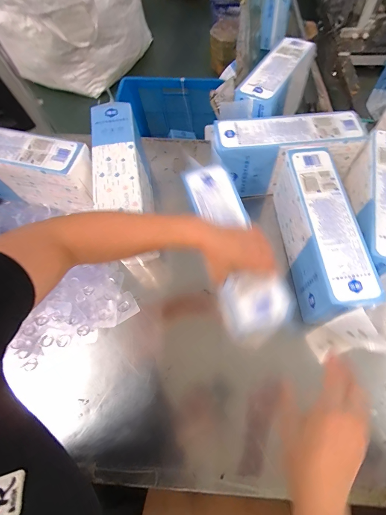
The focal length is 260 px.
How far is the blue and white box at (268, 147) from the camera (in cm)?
60.4
